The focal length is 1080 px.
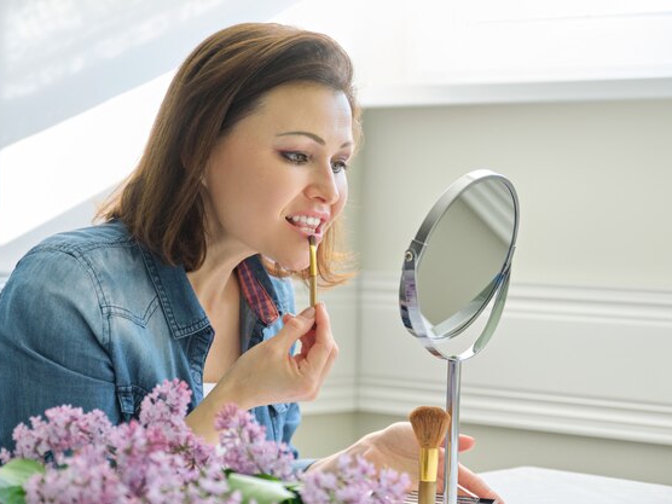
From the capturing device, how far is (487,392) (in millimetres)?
2341

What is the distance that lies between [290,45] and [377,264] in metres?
1.13

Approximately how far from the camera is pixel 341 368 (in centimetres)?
250

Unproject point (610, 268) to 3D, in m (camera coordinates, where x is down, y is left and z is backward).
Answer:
(0.03, -0.56, -2.22)

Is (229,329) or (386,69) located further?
(386,69)

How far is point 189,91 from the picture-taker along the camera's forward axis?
1444mm

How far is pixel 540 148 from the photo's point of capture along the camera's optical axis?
7.54 ft

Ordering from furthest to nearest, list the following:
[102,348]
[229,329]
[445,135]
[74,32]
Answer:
1. [445,135]
2. [74,32]
3. [229,329]
4. [102,348]

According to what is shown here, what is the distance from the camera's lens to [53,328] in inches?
51.6

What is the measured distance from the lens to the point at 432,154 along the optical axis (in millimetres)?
2442

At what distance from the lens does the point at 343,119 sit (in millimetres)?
1437

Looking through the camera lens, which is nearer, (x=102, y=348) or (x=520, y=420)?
(x=102, y=348)

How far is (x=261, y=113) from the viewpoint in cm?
142

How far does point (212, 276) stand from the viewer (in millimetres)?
1571

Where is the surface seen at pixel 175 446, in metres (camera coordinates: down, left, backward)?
(0.12, 0.10, -0.64)

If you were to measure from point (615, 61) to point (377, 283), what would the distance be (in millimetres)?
725

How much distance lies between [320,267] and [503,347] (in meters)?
0.73

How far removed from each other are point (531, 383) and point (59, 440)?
1755mm

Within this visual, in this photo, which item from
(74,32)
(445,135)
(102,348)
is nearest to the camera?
(102,348)

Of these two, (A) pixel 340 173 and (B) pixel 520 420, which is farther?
(B) pixel 520 420

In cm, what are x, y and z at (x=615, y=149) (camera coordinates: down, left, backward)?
(-21, -57, -222)

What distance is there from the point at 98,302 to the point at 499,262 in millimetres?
535

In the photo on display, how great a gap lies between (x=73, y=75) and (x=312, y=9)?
626mm
